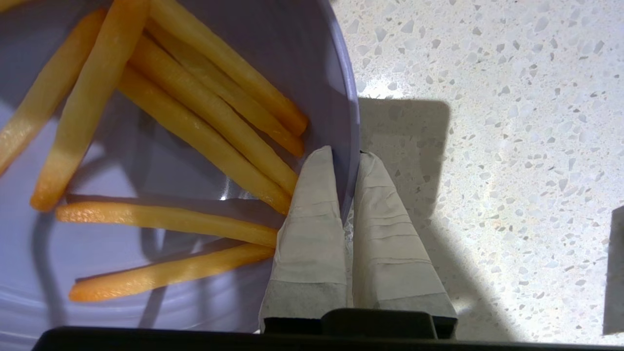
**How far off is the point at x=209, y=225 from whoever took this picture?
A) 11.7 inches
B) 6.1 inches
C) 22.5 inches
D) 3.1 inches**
B

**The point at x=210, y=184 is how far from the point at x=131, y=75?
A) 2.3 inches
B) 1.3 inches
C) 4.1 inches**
A

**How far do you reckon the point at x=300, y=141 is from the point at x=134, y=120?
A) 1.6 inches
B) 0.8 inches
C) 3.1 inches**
C

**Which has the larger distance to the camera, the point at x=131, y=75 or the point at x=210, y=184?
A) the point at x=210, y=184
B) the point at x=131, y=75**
A

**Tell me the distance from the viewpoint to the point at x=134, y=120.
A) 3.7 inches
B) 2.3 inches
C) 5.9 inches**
C

